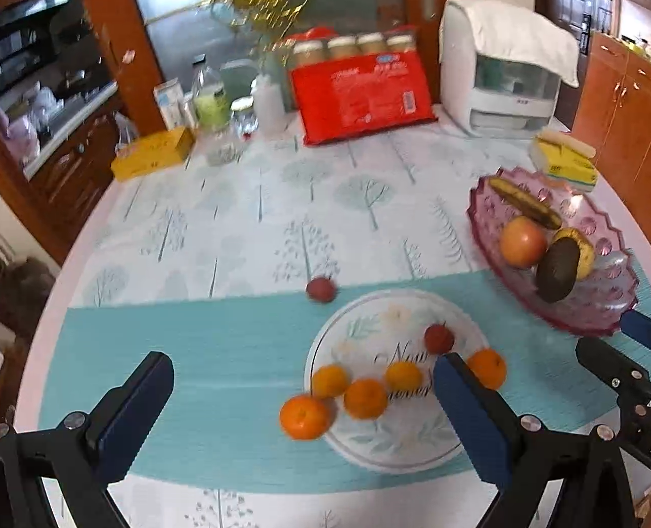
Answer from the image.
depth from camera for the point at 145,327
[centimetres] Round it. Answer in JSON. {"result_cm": 35}
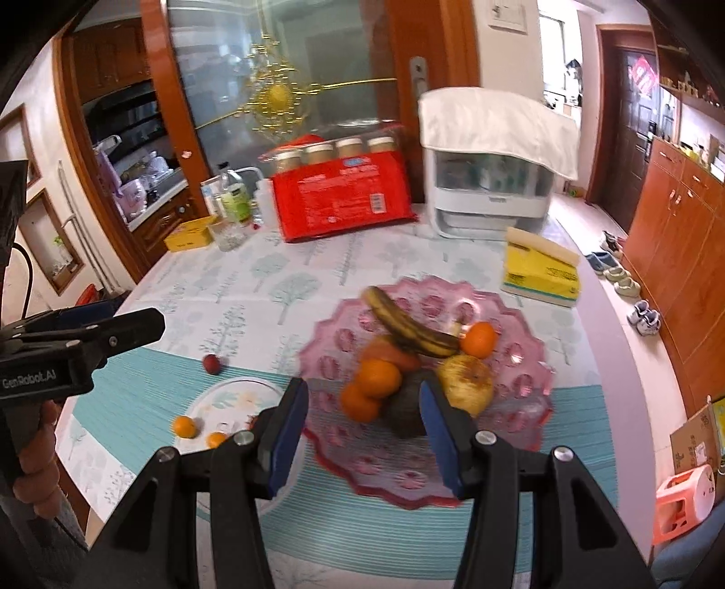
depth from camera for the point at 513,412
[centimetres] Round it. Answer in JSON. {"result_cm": 24}
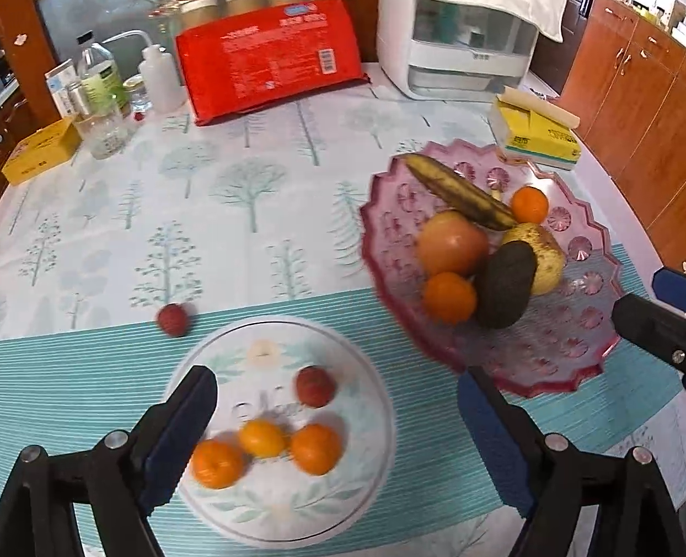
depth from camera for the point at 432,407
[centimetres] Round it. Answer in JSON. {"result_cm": 26}
